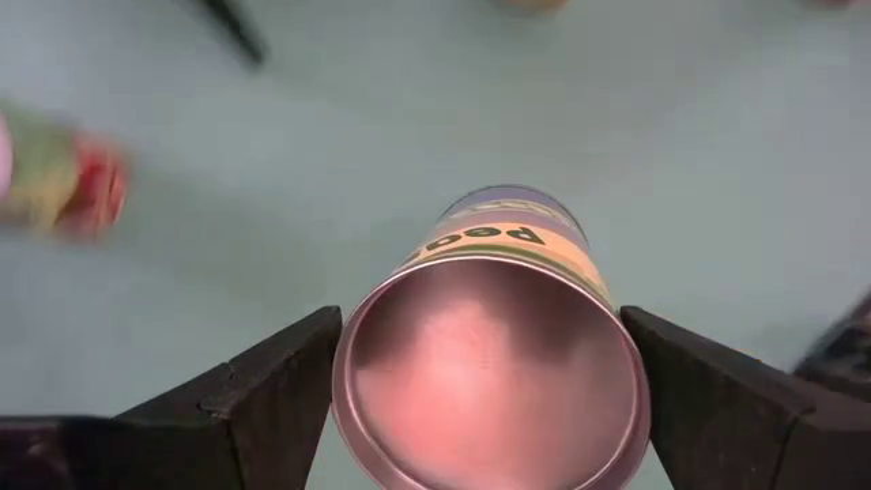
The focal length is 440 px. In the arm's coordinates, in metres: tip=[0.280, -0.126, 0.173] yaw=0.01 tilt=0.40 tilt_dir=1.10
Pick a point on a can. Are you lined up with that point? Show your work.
Can: at (497, 355)
Going straight down, the gripper lands at: (480, 325)
Offset right in the image ≈ 0.001 m
Offset up in the image ≈ -0.005 m
Image right, in the arm's axes = (cos(yaw), sin(yaw)) = (cos(0.01), sin(0.01)) = (1.000, 0.010)
Image up, in the arm's axes = (-sin(yaw), cos(yaw)) = (-0.010, 1.000)
Move = offset right × image right + offset up × image up = 0.001 × (1.000, 0.010) + (-0.005) × (-0.010, 1.000) = (0.001, -0.005) m
New position = tip + move = (0.280, -0.126) + (0.001, -0.005) = (0.281, -0.131) m
Length of the move = √(0.001² + (-0.005)²) = 0.005 m
Lined up (within 0.02 m)? 0.005 < 0.02, so yes
